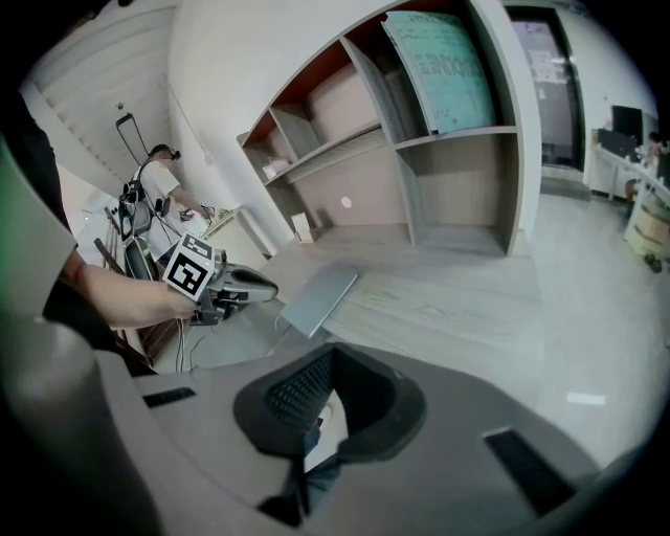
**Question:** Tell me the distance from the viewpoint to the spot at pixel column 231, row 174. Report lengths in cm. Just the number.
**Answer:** 107.1

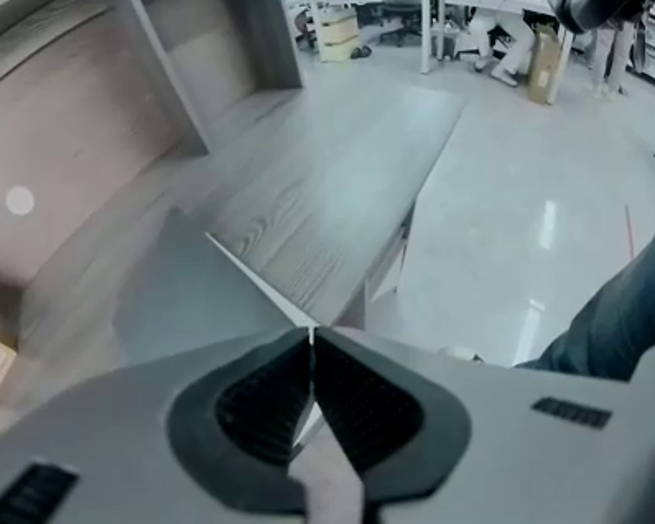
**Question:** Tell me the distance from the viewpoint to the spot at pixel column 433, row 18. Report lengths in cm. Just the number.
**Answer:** 183.8

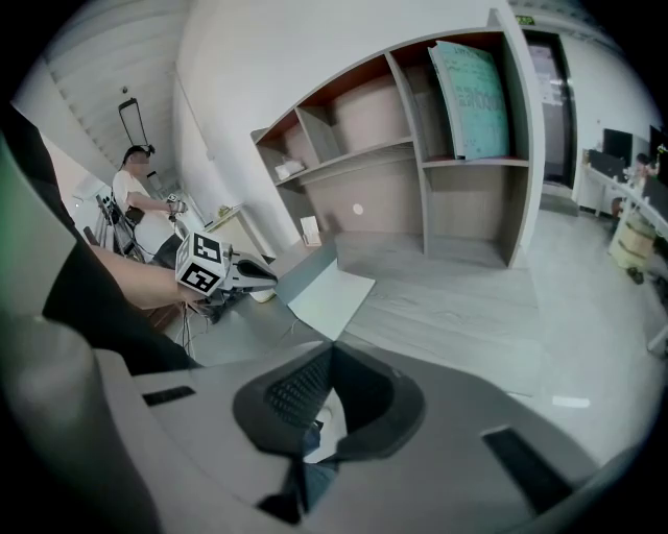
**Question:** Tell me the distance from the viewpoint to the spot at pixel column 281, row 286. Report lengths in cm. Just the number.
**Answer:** 35.9

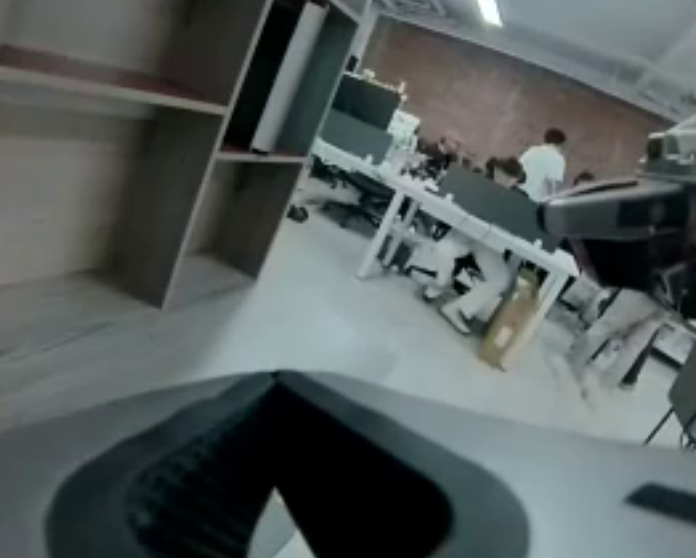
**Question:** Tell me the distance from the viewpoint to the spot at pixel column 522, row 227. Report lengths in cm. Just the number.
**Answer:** 250.7

